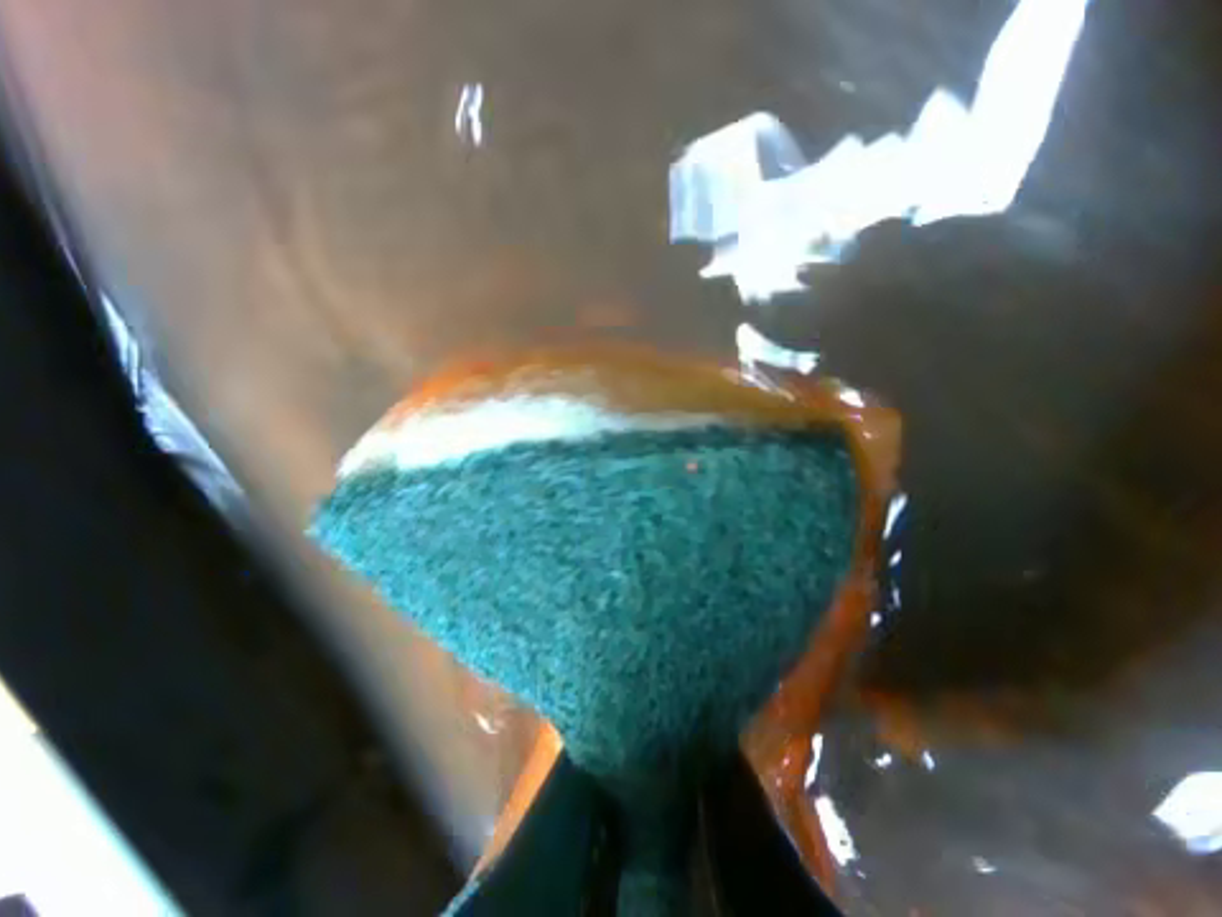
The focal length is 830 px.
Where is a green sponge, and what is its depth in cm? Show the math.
Position in the image: (614, 561)
Edge pixels: (514, 693), (837, 428)
Size in the image = sqrt((837 - 514)^2 + (693 - 428)^2) = 418 px
Actual size ≈ 4.0 cm
Distance from the camera = focal length * actual size / size in the image = 830 * 4.0 / 418 = 7.9 cm
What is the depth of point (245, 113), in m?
0.09
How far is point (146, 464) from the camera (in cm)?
12.3
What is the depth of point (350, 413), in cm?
10.6
